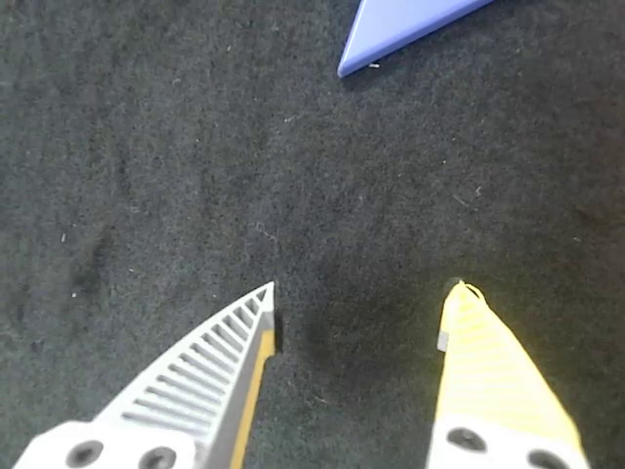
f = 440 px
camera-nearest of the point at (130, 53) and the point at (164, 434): point at (164, 434)
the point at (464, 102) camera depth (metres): 0.139
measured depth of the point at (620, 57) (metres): 0.135
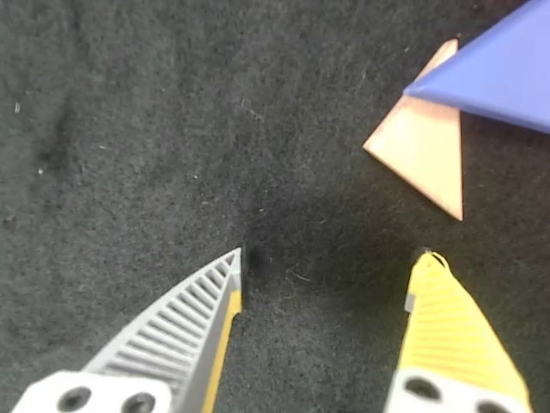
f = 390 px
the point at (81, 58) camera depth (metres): 0.112
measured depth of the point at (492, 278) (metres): 0.129
